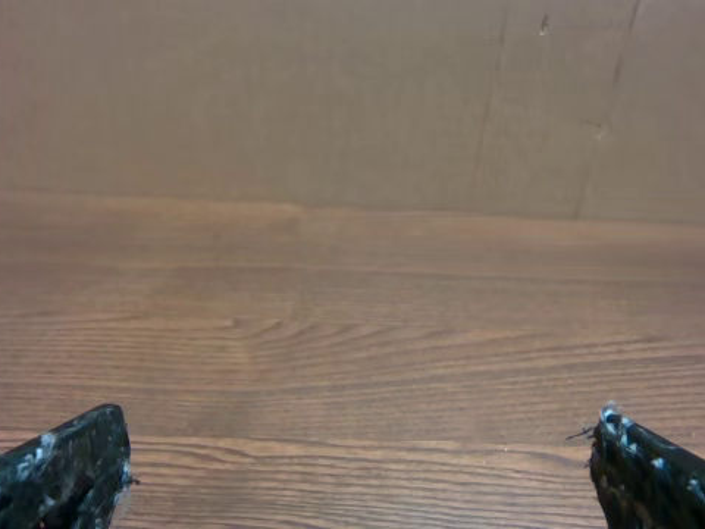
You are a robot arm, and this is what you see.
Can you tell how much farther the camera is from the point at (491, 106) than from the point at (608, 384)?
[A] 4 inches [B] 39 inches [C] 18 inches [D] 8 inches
D
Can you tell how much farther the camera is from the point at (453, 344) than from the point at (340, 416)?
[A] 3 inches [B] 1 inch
A
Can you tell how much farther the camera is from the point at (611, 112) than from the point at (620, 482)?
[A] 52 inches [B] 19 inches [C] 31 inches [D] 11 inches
B
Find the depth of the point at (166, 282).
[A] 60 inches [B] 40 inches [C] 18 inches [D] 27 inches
C
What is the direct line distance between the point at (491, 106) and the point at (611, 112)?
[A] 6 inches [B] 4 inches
A
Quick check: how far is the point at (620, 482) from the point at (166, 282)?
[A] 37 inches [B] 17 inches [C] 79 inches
B
